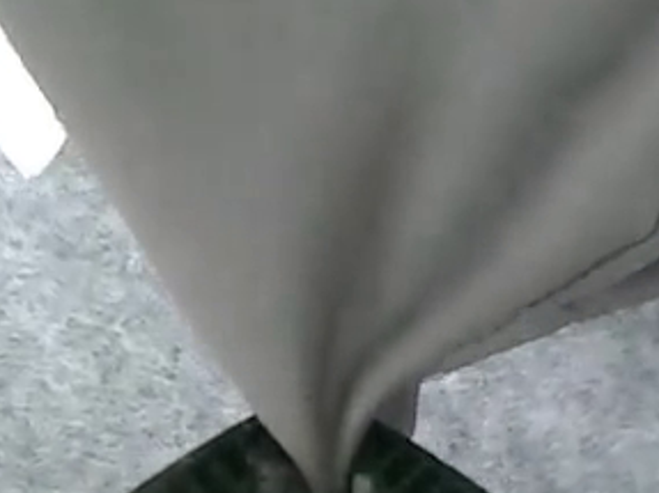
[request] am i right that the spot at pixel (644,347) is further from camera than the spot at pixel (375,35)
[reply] Yes
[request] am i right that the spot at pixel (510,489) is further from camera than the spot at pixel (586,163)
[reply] Yes
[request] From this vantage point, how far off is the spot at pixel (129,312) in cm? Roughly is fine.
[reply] 19
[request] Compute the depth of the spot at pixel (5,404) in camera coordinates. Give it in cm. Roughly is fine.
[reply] 21
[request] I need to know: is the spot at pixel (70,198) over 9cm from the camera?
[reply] Yes
